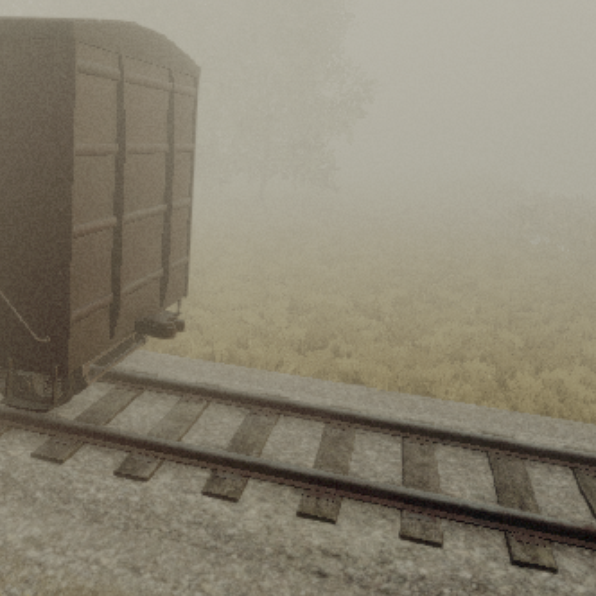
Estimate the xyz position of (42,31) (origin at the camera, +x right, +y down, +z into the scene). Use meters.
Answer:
(-2.52, -2.63, 5.21)

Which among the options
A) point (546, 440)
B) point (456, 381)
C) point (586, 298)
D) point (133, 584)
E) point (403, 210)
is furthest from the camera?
point (403, 210)

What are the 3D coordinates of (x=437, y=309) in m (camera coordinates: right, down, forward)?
(3.69, 0.18, 15.79)

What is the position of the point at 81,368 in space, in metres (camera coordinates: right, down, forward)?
(-2.54, 0.78, 6.82)

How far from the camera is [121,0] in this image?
82.4 feet

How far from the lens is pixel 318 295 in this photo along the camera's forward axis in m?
14.4

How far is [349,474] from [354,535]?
40.9 inches

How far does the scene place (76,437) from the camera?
7.17 metres

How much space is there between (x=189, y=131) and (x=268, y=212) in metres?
21.4

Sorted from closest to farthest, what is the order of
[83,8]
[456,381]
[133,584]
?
[133,584], [456,381], [83,8]

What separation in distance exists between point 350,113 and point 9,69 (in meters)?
26.4

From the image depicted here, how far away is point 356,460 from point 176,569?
8.46 ft

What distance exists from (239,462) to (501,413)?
458 centimetres

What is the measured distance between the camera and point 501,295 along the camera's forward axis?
654 inches

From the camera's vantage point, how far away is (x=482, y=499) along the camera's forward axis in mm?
6920

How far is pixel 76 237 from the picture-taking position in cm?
591

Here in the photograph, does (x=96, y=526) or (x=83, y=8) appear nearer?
(x=96, y=526)

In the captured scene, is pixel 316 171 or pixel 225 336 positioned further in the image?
pixel 316 171

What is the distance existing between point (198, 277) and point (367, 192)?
28124mm

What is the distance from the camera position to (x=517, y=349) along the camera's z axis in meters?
12.9

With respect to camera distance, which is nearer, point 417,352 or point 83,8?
point 417,352

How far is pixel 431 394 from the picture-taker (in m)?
10.9

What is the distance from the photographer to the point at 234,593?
549 centimetres
